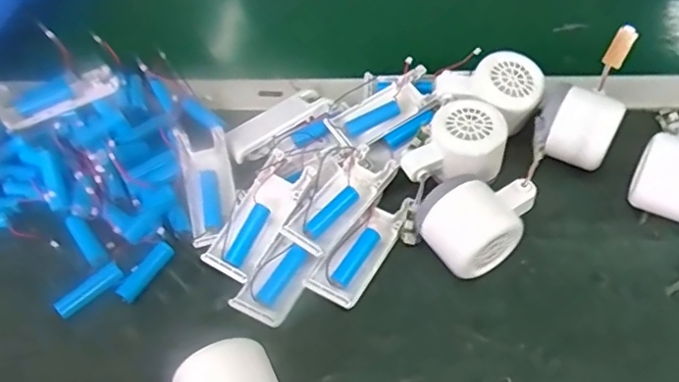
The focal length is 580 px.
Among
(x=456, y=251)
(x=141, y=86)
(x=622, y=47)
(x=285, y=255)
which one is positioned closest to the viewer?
(x=456, y=251)

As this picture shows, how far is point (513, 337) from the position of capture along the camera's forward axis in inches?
15.31

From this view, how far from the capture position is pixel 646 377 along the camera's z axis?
1.200 feet

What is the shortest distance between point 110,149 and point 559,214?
0.361m

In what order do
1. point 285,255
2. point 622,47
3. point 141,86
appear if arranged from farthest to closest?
point 141,86 → point 622,47 → point 285,255

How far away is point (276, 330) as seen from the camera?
0.403 m

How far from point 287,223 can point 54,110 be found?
0.851 feet

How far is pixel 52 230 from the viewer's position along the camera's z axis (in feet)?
1.512

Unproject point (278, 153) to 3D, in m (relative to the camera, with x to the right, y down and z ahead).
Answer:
(-0.049, -0.030, 0.457)

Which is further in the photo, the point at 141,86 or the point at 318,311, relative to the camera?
the point at 141,86

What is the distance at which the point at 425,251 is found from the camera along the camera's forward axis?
1.427 ft

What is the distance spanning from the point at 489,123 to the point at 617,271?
5.56 inches

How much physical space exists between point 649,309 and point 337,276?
0.216m

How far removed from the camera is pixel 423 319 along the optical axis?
40.2cm

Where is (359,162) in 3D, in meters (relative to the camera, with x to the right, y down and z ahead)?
(0.016, -0.024, 0.468)

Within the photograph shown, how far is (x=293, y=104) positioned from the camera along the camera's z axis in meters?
0.523

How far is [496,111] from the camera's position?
0.448 metres

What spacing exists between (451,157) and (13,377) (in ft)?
1.156

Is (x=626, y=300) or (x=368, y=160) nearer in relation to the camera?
(x=626, y=300)

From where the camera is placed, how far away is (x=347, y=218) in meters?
0.435

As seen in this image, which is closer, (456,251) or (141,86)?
(456,251)

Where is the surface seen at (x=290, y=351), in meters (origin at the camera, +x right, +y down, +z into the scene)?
(-0.033, 0.109, 0.391)

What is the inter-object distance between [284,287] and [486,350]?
14.6 cm
